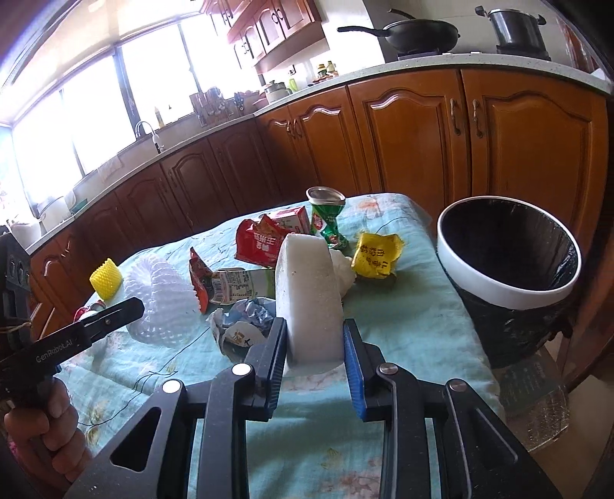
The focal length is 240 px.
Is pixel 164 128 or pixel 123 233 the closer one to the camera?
pixel 123 233

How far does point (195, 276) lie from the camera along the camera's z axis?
0.277 meters

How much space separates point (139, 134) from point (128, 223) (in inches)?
33.96

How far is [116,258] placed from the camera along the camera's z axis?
1199 millimetres

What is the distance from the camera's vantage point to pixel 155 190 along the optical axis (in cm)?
121.9

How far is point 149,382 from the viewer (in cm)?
20.2

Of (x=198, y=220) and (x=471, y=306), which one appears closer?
(x=471, y=306)

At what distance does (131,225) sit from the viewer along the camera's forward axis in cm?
119.7

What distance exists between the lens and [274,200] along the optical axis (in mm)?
1686

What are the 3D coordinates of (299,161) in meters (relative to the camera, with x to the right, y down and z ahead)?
(-0.071, -0.595, 1.279)

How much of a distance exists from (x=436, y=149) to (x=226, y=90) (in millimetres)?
1835

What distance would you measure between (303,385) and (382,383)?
0.116 meters

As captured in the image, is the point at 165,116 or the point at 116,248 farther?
the point at 165,116

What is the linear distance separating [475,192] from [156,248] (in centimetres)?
99.5

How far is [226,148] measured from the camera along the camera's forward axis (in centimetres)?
136.6

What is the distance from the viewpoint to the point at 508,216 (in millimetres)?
256

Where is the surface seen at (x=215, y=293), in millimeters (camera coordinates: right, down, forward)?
(-120, 38, 277)

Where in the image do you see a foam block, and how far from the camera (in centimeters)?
[309, 303], 11.5 centimeters
